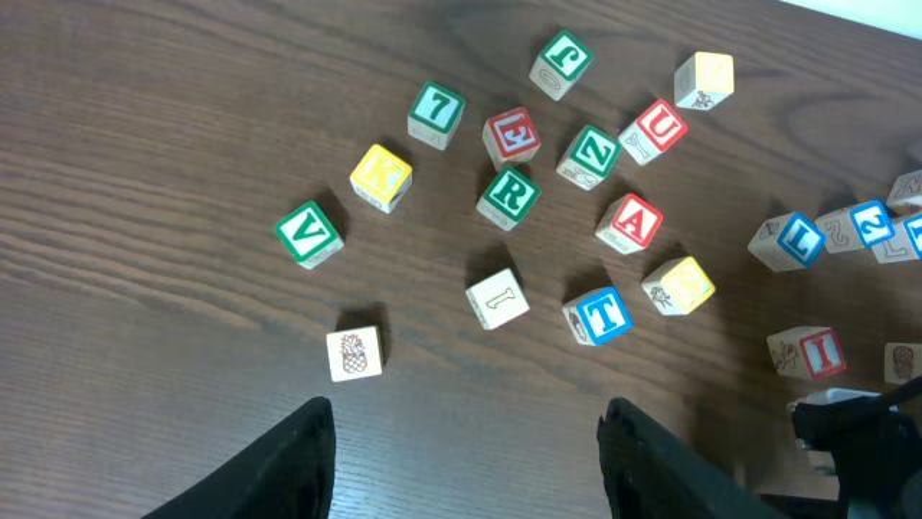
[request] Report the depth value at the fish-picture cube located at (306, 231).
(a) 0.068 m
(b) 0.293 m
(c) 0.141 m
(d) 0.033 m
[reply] b
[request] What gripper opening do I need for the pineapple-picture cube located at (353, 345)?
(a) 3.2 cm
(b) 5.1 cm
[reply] a
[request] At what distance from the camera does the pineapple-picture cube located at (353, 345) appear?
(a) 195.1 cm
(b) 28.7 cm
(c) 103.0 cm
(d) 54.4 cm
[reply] b
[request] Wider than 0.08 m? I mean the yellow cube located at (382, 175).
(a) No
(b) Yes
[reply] a
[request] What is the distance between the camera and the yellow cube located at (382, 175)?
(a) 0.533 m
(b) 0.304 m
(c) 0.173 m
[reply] b
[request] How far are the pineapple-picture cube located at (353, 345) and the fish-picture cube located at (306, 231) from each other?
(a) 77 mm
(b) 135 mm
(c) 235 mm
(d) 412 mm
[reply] a
